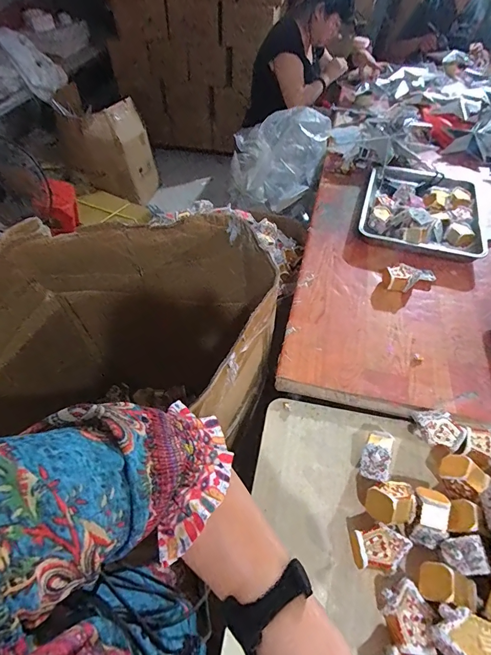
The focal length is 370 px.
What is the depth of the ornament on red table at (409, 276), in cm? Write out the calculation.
Edges: (385, 270), (435, 280)
Real span ≈ 13.0 cm
Apparent span = √((435 - 385)² + (280 - 270)²) = 51 px
Depth = focal length · real span / apparent span = 370 · 13.0 / 51 = 94.3 cm
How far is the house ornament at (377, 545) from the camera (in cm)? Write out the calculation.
Edges: (350, 546), (412, 546)
Real span ≈ 9.7 cm
Apparent span = 412 - 350 = 62 px
Depth = focal length · real span / apparent span = 370 · 9.7 / 62 = 57.9 cm
